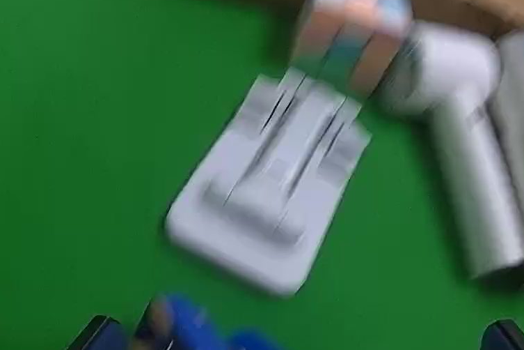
Sweeping your gaze up the frame from its lower edge, which would you notice first, the white hair dryer or the pastel cube seen at (351, 17)?
=> the white hair dryer
If this photo were mirrored horizontally, which would appear on the left, the white hair dryer or the pastel cube seen at (351, 17)?
=> the white hair dryer
Assuming the lens faces south, is the pastel cube seen at (351, 17) west or east of the white hair dryer?
=> east
